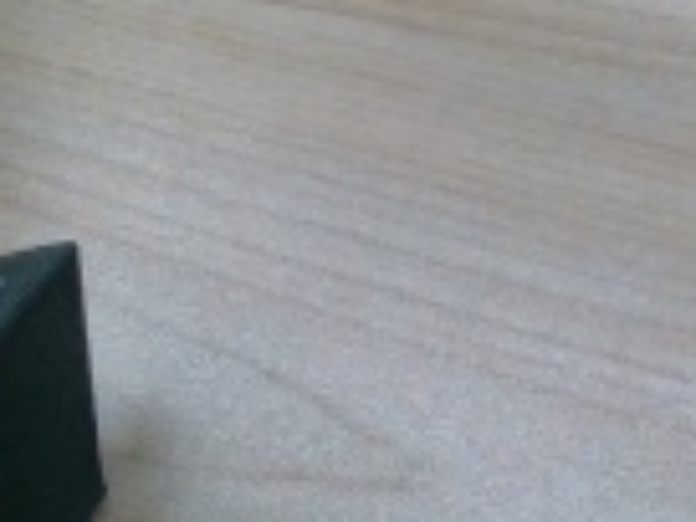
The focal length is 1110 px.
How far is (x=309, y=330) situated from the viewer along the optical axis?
0.366ft

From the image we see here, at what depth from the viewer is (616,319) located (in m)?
0.110

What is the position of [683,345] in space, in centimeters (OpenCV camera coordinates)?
(3.3, 0.8, 10.8)

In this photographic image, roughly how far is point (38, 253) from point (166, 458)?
0.029 m

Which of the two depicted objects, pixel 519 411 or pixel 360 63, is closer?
pixel 519 411

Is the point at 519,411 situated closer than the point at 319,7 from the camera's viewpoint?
Yes

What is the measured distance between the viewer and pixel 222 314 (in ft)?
0.371

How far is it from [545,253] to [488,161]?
0.013 meters

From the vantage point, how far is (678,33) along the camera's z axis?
0.125m

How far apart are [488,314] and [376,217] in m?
0.016

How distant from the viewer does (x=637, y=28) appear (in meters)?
0.126

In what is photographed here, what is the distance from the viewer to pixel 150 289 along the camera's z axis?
4.54 inches

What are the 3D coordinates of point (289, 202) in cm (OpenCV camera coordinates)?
(-0.6, -0.6, 11.9)

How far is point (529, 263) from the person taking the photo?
0.371 feet

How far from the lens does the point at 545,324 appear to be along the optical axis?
4.33 inches

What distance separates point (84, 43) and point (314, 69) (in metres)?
0.027

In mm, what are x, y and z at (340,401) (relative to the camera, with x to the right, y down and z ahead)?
(0, 14, 108)

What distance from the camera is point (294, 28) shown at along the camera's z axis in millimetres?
129

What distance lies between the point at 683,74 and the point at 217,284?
0.186ft

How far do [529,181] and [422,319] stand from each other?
20mm
